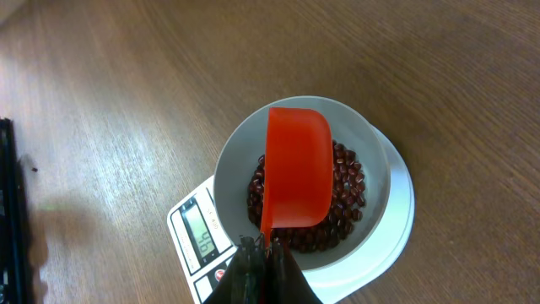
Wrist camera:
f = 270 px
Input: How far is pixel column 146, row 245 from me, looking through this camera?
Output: ~307 millimeters
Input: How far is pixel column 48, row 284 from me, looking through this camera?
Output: ~339 millimeters
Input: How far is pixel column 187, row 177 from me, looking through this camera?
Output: ~319 millimeters
